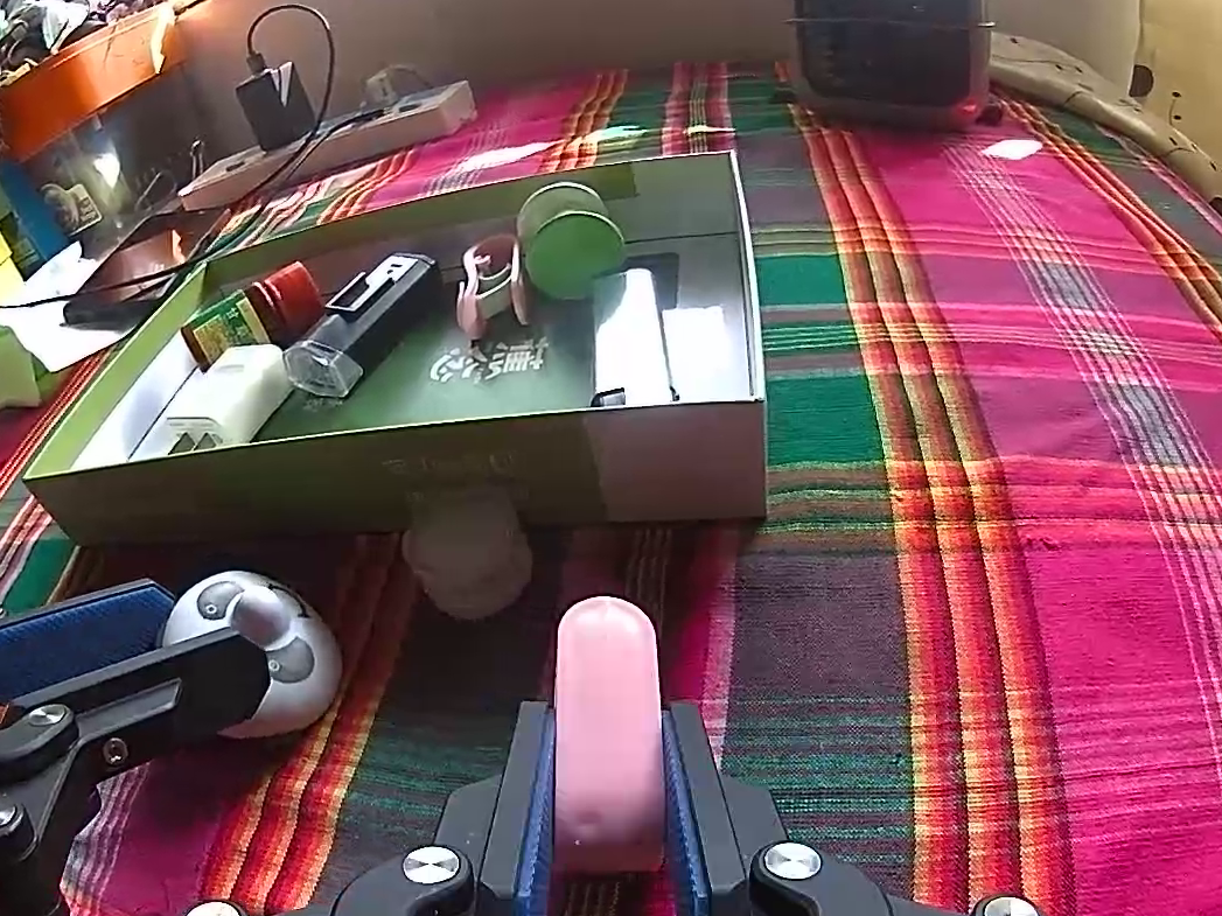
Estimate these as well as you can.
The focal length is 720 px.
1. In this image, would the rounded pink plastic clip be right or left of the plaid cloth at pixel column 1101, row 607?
Left
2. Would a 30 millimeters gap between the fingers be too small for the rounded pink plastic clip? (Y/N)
N
